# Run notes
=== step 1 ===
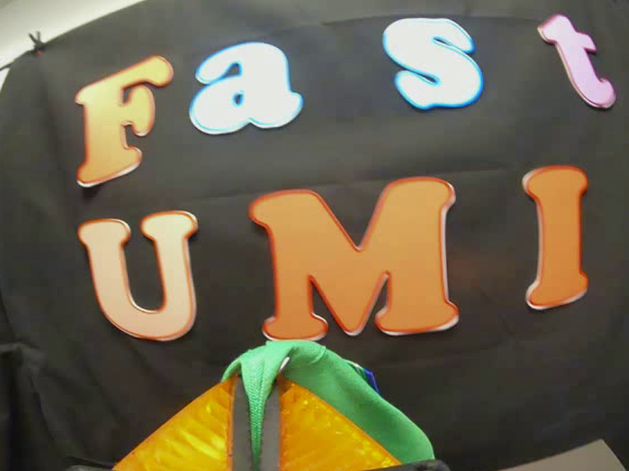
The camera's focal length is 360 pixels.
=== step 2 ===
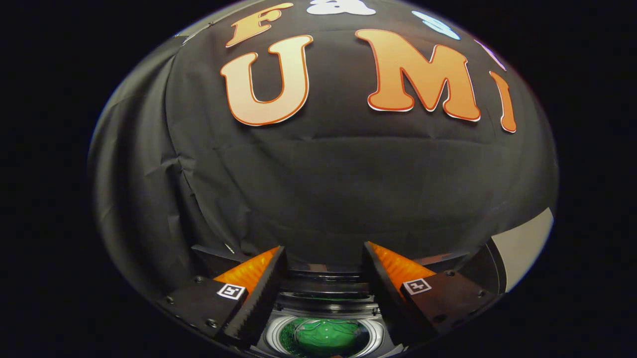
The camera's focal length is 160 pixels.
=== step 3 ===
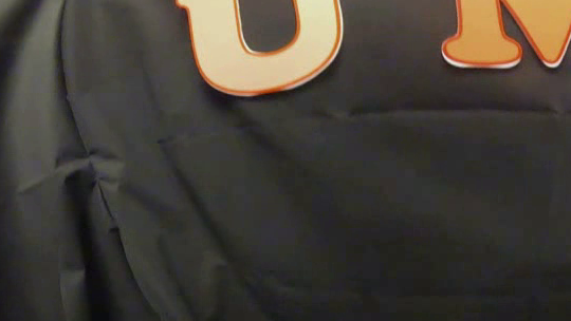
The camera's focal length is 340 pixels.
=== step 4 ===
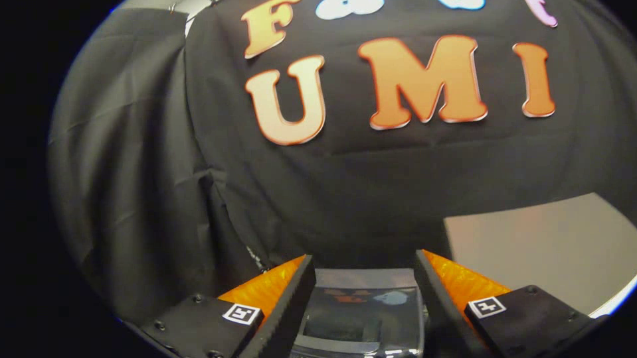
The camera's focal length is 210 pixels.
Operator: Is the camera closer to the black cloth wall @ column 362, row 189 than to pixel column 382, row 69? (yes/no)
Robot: no
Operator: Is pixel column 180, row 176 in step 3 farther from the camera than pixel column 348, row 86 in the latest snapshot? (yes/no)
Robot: yes
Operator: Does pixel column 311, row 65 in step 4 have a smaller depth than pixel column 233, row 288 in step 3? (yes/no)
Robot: yes
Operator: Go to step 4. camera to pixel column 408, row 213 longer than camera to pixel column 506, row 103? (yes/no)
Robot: yes
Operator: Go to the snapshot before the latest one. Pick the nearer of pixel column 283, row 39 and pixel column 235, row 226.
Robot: pixel column 283, row 39
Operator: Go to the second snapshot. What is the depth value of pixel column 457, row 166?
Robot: 34.8 cm
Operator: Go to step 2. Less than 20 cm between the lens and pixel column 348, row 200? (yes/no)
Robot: no
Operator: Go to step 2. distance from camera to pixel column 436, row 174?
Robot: 38.4 cm
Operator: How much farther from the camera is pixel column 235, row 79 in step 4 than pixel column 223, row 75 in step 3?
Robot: 11.0 cm
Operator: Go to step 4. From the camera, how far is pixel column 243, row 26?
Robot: 60.5 cm
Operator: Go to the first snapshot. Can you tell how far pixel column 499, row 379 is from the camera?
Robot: 62.1 cm
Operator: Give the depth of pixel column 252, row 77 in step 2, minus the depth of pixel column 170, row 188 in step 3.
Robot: -37.7 cm
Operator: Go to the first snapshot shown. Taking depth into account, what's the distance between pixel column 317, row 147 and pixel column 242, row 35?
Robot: 35.9 cm
